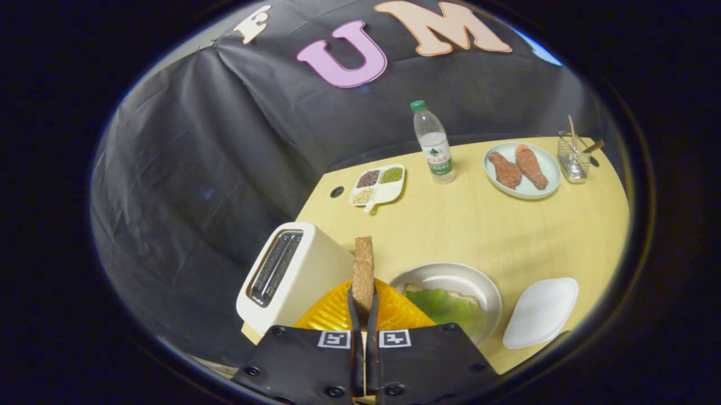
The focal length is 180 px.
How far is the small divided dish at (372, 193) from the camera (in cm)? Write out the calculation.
Physical size ≈ 17.9 cm
Opposite edges: (349, 200), (404, 173)
Apparent size = √((404 − 349)² + (200 − 173)²) = 61 px
Distance from the camera = focal length × physical size / apparent size = 180 × 17.9 / 61 = 52.8 cm
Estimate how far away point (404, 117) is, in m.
0.547
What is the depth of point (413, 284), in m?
0.278
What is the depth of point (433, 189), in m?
0.429
